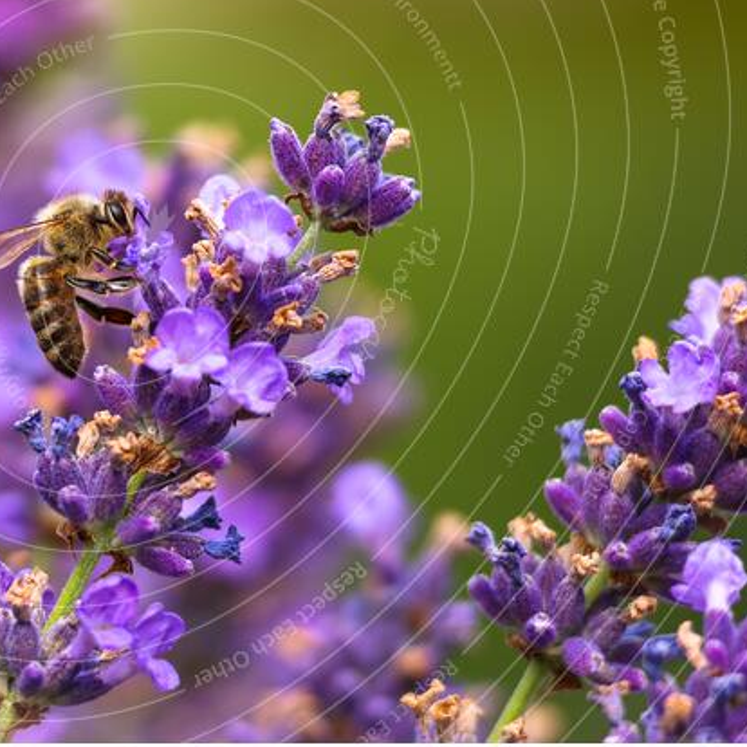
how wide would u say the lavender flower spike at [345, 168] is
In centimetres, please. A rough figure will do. 1 centimetre
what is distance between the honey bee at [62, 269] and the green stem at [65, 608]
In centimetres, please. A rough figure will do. 4 centimetres
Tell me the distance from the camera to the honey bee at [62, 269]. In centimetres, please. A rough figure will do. 18 centimetres
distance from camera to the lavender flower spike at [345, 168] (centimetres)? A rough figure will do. 14 centimetres
